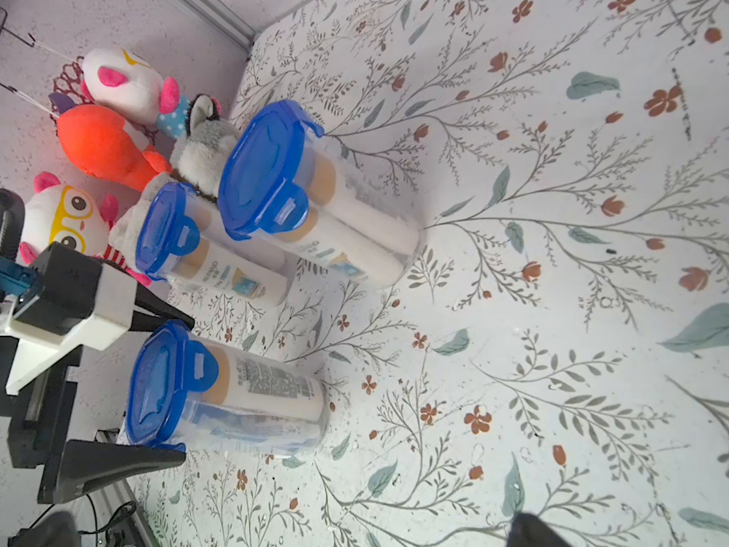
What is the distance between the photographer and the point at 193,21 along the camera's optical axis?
0.76m

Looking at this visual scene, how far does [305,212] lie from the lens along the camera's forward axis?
271 millimetres

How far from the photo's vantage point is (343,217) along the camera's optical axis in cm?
30.3

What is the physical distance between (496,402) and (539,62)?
0.755ft

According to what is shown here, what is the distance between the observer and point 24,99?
566 mm

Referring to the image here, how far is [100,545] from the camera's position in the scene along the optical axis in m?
0.54

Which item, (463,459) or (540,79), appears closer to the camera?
(463,459)

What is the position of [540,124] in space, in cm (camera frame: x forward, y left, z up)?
(33.2, -11.7, 9.6)

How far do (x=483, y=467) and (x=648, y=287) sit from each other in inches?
5.11

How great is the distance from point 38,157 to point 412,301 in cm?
61.4

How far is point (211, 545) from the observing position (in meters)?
0.42

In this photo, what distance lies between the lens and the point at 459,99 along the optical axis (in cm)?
39.0

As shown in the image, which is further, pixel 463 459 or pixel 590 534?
pixel 463 459

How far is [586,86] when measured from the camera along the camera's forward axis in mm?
319

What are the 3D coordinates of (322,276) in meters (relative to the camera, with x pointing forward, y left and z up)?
(0.438, 0.045, -0.003)

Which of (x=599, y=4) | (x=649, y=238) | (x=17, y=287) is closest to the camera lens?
(x=17, y=287)

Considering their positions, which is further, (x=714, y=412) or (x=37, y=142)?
(x=37, y=142)

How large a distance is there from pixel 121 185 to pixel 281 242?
504 millimetres

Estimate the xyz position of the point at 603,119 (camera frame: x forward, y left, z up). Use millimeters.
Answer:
(304, -144, 88)

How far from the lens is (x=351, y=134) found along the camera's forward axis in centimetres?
47.7

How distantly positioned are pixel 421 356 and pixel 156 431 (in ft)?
0.63

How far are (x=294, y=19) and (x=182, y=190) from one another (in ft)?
1.33

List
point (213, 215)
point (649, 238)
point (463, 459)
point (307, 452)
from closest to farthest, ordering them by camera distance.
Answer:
1. point (649, 238)
2. point (463, 459)
3. point (307, 452)
4. point (213, 215)
